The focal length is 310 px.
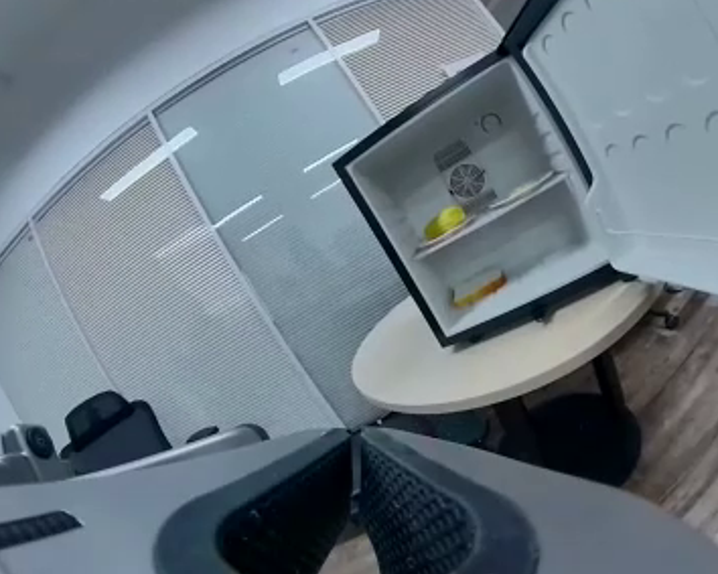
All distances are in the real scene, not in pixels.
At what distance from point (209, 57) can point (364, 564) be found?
261.6 centimetres

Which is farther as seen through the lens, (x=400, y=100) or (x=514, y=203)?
(x=400, y=100)

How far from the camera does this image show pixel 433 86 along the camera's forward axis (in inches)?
62.33

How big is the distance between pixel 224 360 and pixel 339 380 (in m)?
0.643

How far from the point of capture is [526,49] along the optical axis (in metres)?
0.351

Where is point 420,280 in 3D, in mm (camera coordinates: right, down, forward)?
(125, -12, 614)

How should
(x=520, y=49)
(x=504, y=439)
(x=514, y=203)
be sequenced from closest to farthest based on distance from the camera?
(x=520, y=49) < (x=514, y=203) < (x=504, y=439)

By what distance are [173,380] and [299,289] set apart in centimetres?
91.4

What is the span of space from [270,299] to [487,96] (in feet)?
4.405

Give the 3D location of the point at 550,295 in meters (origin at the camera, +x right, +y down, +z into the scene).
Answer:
(0.361, 0.016, 0.525)

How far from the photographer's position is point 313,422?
1637 mm

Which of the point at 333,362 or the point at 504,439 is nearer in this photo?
the point at 504,439

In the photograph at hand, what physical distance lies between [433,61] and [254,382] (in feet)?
7.009

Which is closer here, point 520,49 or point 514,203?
point 520,49

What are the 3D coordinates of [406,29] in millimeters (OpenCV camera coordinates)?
(297, -1585, 1547)

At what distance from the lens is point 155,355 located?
1544 mm

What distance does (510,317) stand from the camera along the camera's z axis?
0.565 meters

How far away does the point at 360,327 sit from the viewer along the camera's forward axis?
64.06 inches

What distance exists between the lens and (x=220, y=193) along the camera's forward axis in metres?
1.517

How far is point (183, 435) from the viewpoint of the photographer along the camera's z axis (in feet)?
5.210

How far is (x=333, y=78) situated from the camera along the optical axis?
1531 millimetres

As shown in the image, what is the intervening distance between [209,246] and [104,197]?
2.528 feet

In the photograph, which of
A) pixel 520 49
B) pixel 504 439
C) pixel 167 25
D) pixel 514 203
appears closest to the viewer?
pixel 520 49
